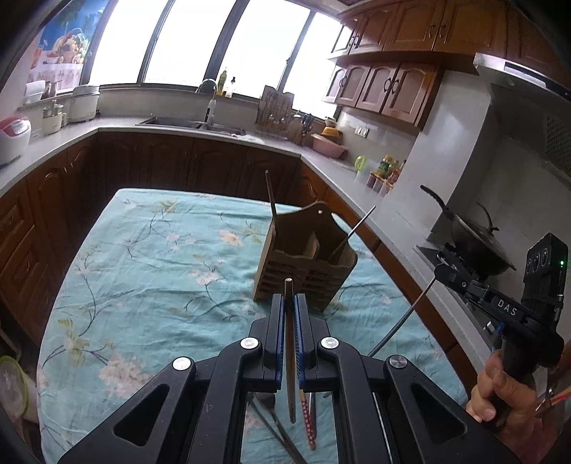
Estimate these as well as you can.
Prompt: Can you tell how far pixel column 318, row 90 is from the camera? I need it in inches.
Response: approximately 70 in

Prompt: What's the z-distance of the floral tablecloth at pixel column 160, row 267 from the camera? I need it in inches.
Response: approximately 15 in

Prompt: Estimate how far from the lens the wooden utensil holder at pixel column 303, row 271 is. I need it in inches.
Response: approximately 14 in

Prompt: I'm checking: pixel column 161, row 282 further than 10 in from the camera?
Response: yes

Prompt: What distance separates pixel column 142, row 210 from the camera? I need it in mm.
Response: approximately 485 mm

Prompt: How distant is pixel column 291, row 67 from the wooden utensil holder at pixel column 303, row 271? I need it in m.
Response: approximately 2.02 m

